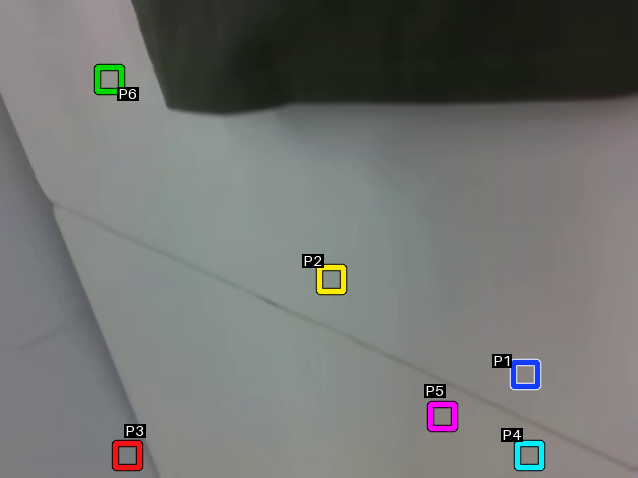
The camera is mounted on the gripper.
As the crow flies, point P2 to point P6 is 263 mm.
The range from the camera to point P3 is 961 mm.
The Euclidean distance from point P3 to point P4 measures 787 mm.
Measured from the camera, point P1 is 311 mm away.
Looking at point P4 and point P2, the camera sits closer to point P4.
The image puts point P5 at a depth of 379 mm.
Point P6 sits 505 mm from the camera.
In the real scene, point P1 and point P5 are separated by 86 mm, point to point.
